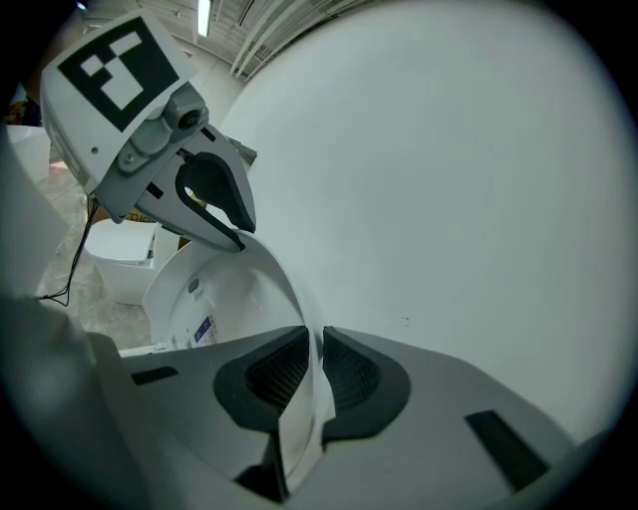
Q1. Find the depth of pixel (401, 180).
A1. 14.6 cm

Q2. Find the depth of pixel (384, 332).
A2. 13.4 cm

Q3. Find the depth of pixel (219, 194).
A3. 13.1 cm

Q4. Find the depth of pixel (265, 300).
A4. 15.9 cm

